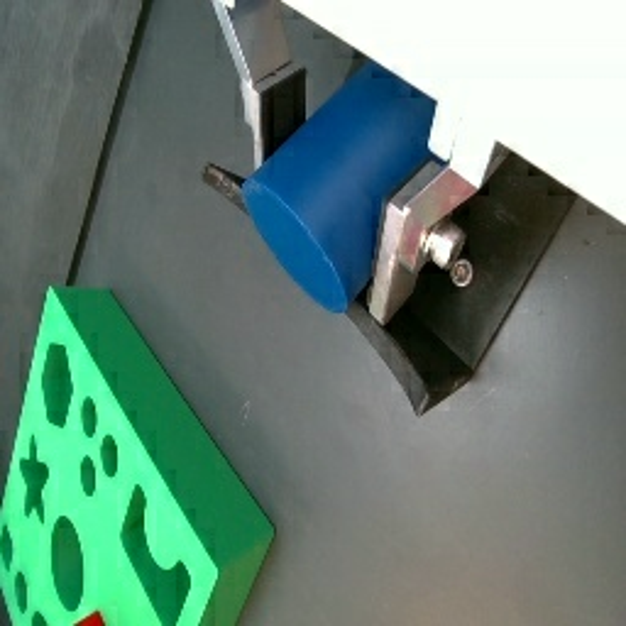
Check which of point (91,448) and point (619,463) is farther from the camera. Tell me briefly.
Point (91,448) is farther.
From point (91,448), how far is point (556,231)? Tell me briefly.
I get 29.4 centimeters.
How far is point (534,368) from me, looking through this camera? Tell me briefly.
The camera is 16.3 centimeters from point (534,368).
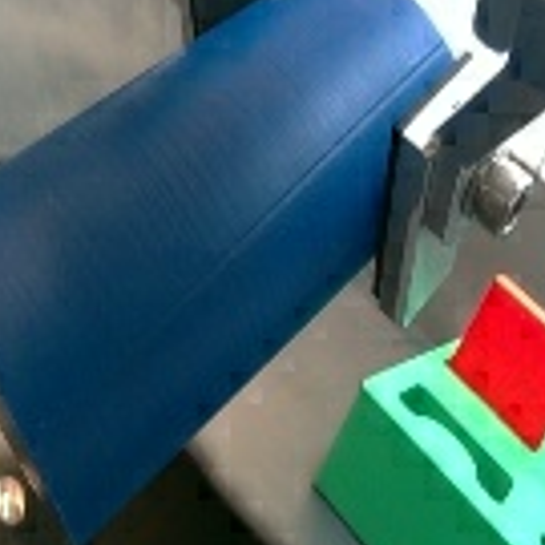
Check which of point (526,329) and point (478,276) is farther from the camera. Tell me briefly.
Point (478,276) is farther.
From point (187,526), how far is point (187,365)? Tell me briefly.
I get 9.3 centimeters.
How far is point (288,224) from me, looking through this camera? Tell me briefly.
The camera is 10.9 centimeters from point (288,224).
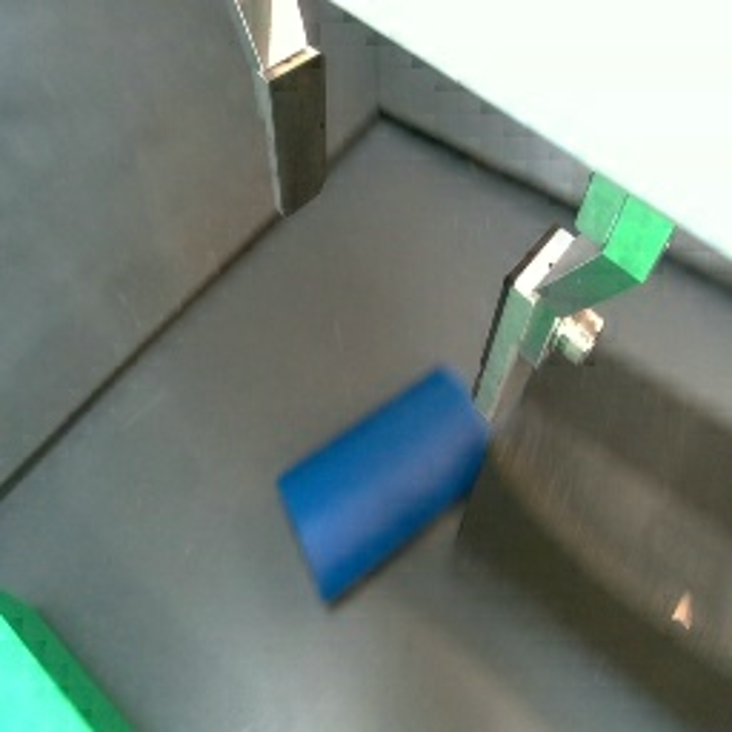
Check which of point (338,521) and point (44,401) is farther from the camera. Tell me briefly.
Point (44,401) is farther.
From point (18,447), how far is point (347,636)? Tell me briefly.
I get 19.7 centimeters.
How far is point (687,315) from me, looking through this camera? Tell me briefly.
The camera is 29.6 centimeters from point (687,315).
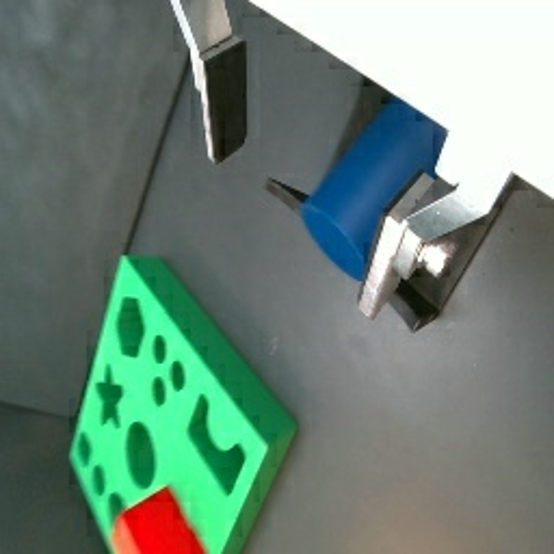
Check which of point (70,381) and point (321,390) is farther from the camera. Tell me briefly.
Point (70,381) is farther.
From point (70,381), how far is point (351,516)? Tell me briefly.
I get 42.9 centimeters.
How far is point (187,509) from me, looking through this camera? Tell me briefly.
The camera is 31.4 centimeters from point (187,509).
